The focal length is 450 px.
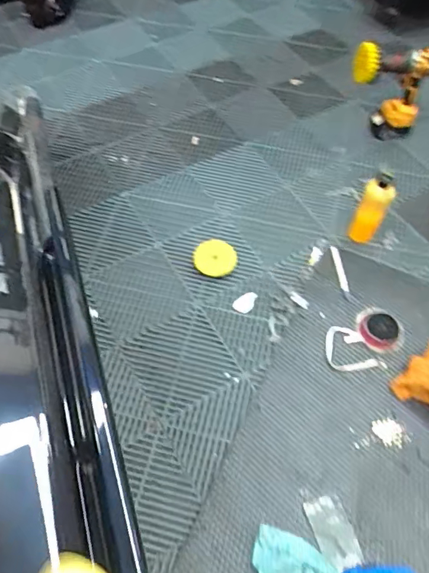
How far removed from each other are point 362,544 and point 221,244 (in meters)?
0.69

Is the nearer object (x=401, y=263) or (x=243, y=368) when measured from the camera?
(x=243, y=368)

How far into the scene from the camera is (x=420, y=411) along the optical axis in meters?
0.89

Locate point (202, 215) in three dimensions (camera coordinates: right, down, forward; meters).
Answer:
(-0.031, -0.192, 1.210)

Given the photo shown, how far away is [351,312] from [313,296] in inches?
3.63

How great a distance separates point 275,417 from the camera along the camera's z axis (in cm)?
90.8

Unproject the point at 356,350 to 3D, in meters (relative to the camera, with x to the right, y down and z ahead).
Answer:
(0.305, 0.138, 0.967)

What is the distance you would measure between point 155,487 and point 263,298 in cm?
46.1

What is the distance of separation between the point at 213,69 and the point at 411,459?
134.8cm

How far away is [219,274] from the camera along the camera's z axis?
42.38 inches

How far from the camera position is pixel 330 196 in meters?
1.25

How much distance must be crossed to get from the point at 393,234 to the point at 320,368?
0.45 meters

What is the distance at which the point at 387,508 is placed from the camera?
2.637 ft

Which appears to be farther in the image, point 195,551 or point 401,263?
point 401,263

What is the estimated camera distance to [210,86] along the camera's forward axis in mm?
1495

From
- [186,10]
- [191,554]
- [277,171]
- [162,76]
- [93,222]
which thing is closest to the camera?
[191,554]

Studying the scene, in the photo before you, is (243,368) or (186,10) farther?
(186,10)

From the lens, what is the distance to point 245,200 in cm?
125.3

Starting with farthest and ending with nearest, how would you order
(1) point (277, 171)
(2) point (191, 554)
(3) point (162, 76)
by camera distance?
(3) point (162, 76) > (1) point (277, 171) > (2) point (191, 554)

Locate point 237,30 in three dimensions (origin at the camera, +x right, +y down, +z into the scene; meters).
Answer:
(0.091, -0.998, 1.756)

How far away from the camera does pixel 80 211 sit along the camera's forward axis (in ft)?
3.93

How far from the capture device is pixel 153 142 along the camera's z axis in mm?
1364

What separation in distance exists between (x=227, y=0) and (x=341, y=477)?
72.48 inches
